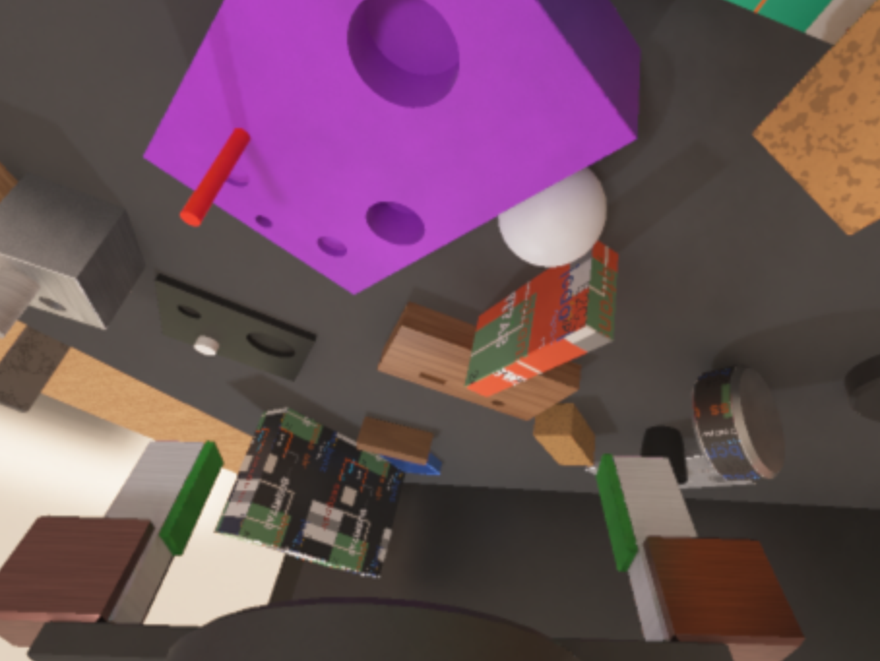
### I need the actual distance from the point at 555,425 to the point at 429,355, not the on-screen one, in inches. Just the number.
6

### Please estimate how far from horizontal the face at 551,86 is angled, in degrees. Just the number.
0

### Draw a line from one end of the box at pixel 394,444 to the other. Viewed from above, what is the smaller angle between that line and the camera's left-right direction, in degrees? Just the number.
7

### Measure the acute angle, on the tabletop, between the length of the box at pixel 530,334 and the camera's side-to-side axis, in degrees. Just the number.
60

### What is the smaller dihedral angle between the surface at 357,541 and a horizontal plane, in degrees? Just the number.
90

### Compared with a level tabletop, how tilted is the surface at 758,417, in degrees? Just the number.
90

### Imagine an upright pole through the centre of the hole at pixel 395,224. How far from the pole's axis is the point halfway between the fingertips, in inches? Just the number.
3

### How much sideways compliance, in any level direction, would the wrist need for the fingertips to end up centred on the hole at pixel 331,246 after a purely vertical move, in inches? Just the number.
5

